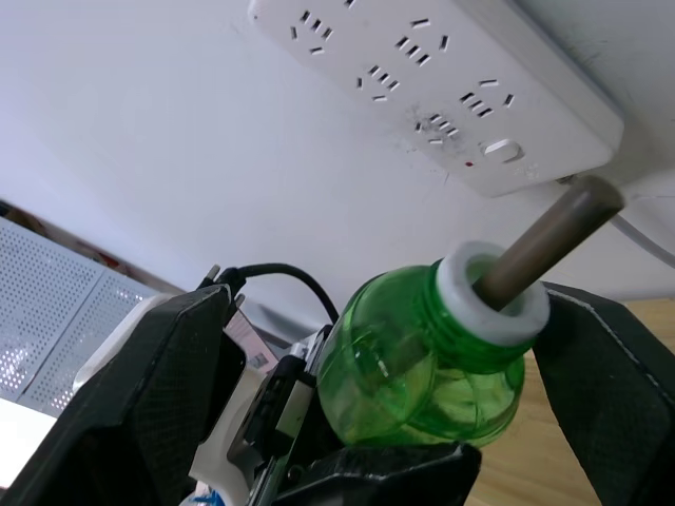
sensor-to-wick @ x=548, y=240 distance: 6.9 centimeters
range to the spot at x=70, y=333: 109.6 centimeters
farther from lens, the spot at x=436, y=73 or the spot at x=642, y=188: the spot at x=642, y=188
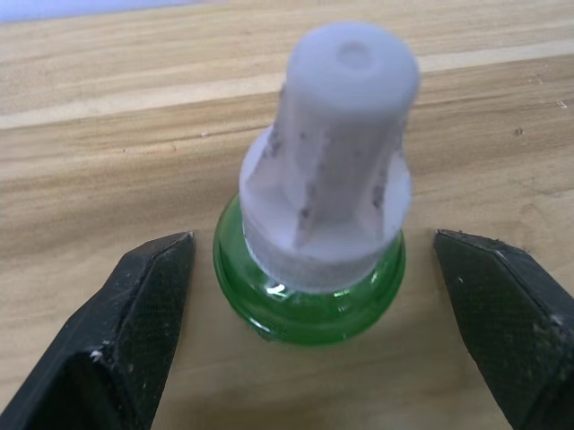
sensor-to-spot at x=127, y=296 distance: 6.5 centimeters
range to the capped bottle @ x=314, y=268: 6.2 centimeters
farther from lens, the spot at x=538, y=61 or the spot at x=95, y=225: the spot at x=538, y=61
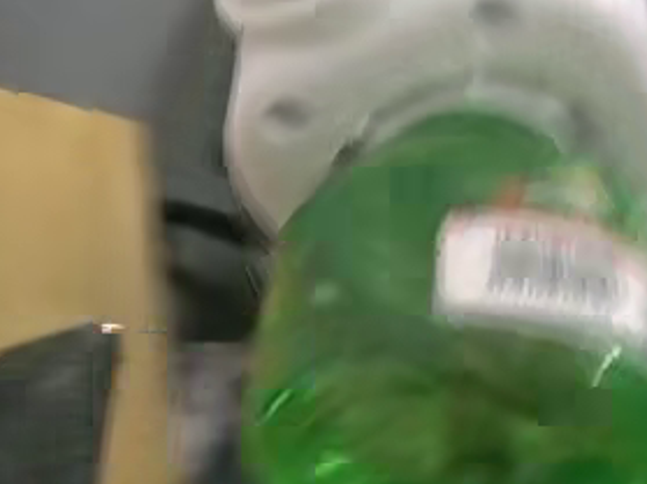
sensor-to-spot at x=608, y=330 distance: 8.2 centimeters
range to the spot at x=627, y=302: 8.3 centimeters
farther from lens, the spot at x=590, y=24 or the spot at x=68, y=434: the spot at x=590, y=24
